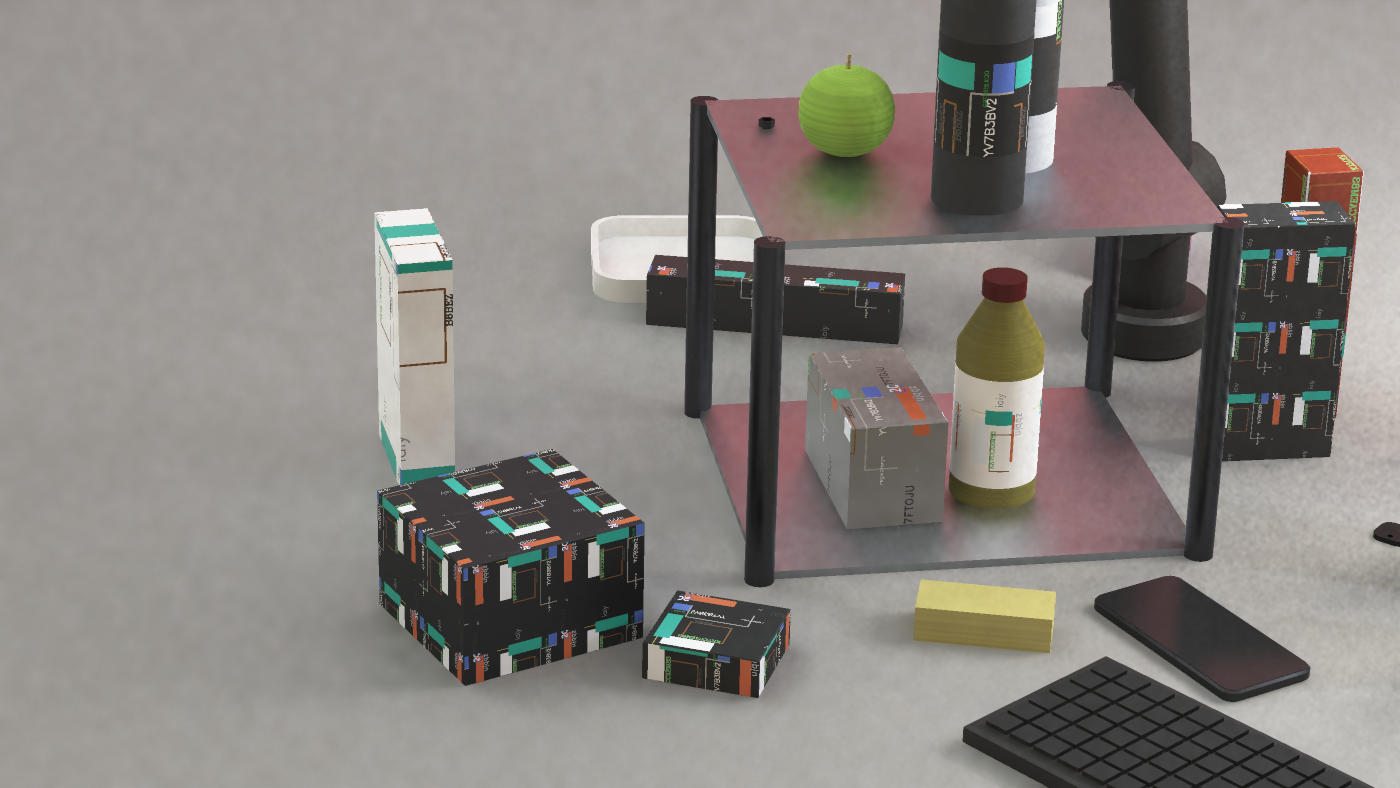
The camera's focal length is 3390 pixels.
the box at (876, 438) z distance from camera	7 ft
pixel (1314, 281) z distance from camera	8 ft
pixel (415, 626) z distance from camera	7 ft
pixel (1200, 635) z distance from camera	7 ft
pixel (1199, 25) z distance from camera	11 ft
